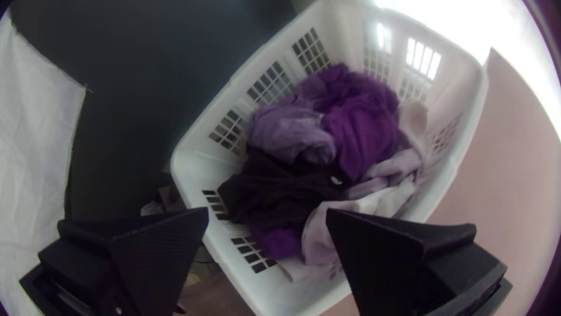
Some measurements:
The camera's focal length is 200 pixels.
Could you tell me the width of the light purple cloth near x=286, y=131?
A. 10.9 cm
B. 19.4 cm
A
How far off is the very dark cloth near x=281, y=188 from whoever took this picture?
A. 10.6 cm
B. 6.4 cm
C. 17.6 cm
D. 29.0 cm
D
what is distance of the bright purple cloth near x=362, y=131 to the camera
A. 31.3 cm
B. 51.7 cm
A
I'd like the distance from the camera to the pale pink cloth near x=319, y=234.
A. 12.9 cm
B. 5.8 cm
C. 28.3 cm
C
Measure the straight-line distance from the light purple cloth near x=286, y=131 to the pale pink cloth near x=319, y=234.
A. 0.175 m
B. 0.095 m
A
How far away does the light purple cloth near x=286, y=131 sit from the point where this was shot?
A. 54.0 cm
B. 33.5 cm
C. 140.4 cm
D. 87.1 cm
B
